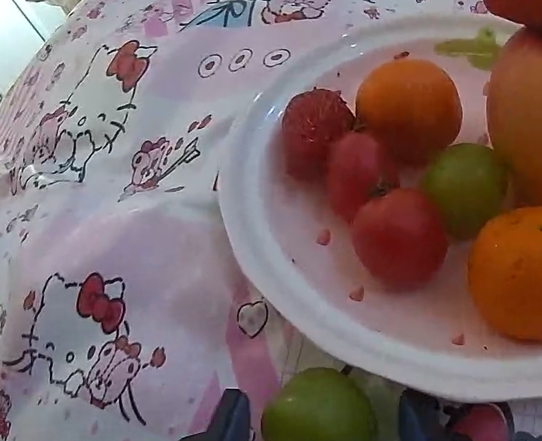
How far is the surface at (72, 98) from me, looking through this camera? Around 27.7 cm.
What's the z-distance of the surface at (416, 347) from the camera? That's 11.3 cm.
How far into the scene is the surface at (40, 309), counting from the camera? Roughly 16.4 cm from the viewpoint.
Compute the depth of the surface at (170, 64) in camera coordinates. 25.2 cm.
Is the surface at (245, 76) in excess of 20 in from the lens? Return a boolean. False
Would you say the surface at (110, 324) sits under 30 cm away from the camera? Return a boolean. True
